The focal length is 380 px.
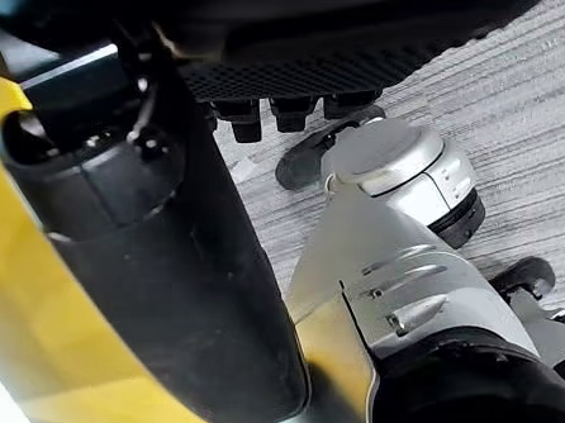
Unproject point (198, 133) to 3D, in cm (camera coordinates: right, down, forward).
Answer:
(-1.4, -1.3, 6.2)

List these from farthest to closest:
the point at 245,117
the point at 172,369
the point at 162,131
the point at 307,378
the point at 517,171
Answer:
the point at 517,171 → the point at 245,117 → the point at 307,378 → the point at 172,369 → the point at 162,131

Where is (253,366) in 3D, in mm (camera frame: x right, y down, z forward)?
(-7, 35, 85)

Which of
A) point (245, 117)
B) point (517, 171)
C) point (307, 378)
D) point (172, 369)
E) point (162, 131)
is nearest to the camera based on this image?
point (162, 131)

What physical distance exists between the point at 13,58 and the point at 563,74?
69.1 centimetres

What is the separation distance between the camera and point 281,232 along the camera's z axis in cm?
69.6

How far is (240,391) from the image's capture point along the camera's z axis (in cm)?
8.7

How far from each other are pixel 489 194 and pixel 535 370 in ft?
1.901

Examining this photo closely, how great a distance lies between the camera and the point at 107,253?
0.058 metres

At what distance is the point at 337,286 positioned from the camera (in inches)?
7.23

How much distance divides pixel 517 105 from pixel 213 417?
25.43 inches

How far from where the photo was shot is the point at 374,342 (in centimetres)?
14.7

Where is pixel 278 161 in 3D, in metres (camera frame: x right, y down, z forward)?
(-0.010, -0.087, 0.670)

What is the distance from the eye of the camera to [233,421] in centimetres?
9.2

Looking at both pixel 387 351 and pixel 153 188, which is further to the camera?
pixel 387 351

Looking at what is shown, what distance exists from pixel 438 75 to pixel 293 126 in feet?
1.721

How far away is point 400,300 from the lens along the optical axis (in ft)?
0.531

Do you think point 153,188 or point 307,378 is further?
point 307,378

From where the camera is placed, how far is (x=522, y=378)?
112mm

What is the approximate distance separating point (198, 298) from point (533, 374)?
0.103m

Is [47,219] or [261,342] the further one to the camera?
[261,342]

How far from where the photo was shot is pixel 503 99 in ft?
1.941

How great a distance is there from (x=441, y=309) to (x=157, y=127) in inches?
5.36
